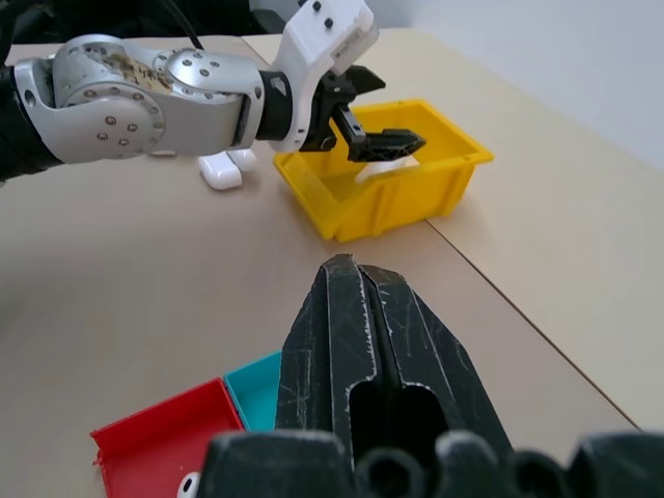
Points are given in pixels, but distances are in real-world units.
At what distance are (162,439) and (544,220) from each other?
0.414 metres

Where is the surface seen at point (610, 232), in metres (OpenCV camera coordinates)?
(0.304, -0.017, 0.439)

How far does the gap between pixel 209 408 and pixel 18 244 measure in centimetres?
22.0

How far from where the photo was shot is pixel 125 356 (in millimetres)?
269

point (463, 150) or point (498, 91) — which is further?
point (498, 91)

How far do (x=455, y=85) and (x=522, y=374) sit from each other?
541 mm

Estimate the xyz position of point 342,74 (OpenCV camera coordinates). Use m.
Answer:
(0.011, -0.126, 0.297)

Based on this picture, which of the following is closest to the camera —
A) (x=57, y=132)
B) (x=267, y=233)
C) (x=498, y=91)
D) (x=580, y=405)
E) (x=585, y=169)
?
(x=57, y=132)

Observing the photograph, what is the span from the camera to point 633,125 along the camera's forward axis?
559mm

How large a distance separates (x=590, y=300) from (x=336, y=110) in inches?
11.02

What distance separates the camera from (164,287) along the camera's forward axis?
31.4 cm

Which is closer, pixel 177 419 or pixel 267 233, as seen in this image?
pixel 177 419

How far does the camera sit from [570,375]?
0.307m

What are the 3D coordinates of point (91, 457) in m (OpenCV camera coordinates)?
(-0.131, 0.115, 0.224)

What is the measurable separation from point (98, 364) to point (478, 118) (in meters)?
0.569

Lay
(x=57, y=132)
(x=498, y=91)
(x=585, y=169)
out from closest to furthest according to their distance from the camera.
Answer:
(x=57, y=132) → (x=585, y=169) → (x=498, y=91)

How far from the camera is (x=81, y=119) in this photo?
0.722ft

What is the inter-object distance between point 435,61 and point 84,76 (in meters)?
0.695

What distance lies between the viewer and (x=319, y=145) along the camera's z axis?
325 millimetres

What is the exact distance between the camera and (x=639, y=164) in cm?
56.3

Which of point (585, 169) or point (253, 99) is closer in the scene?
point (253, 99)

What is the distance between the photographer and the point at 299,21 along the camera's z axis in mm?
261

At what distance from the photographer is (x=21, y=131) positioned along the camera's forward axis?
8.70 inches
